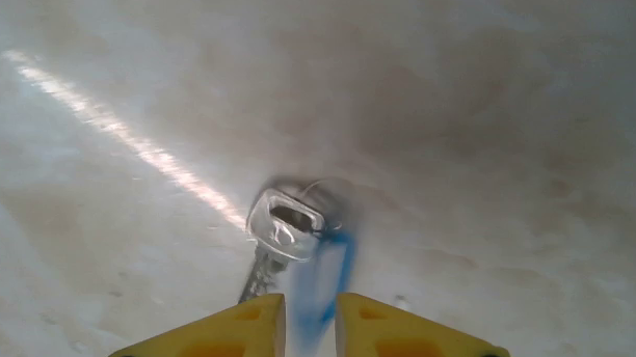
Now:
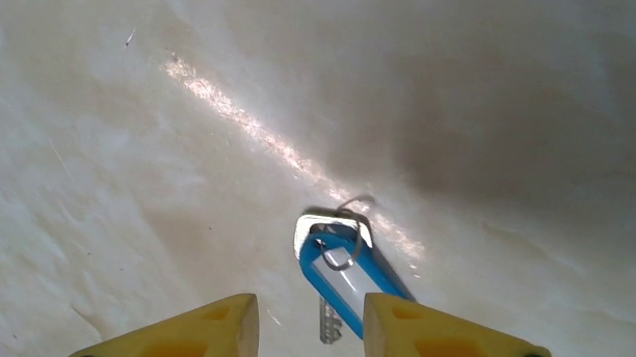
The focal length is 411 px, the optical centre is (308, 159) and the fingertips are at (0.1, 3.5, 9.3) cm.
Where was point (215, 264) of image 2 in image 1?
[87, 245]
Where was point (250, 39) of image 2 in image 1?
[132, 4]
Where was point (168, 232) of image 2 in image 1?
[28, 214]
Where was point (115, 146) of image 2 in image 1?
out of view
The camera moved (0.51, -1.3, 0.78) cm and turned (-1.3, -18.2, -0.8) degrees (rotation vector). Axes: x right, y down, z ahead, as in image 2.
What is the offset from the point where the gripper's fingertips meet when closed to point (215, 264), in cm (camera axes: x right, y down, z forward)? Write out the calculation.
Match in image 1: (87, 245)
Lens distortion: small
Corrected for the turn = (87, 245) rotated by (1.3, 18.2, 0.8) degrees = (235, 225)
Parallax in y = 225 - 264 = -39 px
Pixels from centre = 225 - 159 = 66 px
Depth = (focal length * move down - pixels from centre * move ahead) / parallax = (411 * (-1.3) - 66 * 0.78) / (-39) = (-534.3 - 51.48) / (-39) = -585.78 / (-39) = 15.0 cm
Right of the camera = (x - centre x) * depth / focal length = (215 - 308) * 15.0 / 411 = -3.4 cm
Down from the camera = (y - centre y) * depth / focal length = (264 - 159) * 15.0 / 411 = 3.8 cm
From the fingertips = (right, down, depth) - fingertips = (-3.4, 3.8, 15.0) - (0.1, 3.5, 9.3) = (-3.5, 0.3, 5.7) cm
If I closed now, would that point be between the fingertips? no
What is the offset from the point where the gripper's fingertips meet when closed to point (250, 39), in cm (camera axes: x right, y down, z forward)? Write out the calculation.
Match in image 1: (132, 4)
Lens distortion: small
Corrected for the turn = (132, 4) rotated by (1.3, 18.2, 0.8) degrees = (273, 4)
Parallax in y = 4 - 39 = -35 px
Pixels from centre = 4 - 159 = -155 px
Depth = (focal length * move down - pixels from centre * move ahead) / parallax = (411 * (-1.3) - (-155) * 0.78) / (-35) = (-534.3 - (-120.9)) / (-35) = -413.4 / (-35) = 11.8 cm
Right of the camera = (x - centre x) * depth / focal length = (250 - 308) * 11.8 / 411 = -1.7 cm
Down from the camera = (y - centre y) * depth / focal length = (39 - 159) * 11.8 / 411 = -3.4 cm
From the fingertips = (right, down, depth) - fingertips = (-1.7, -3.4, 11.8) - (0.1, 3.5, 9.3) = (-1.8, -6.9, 2.5) cm
If I closed now, would that point be between the fingertips? no
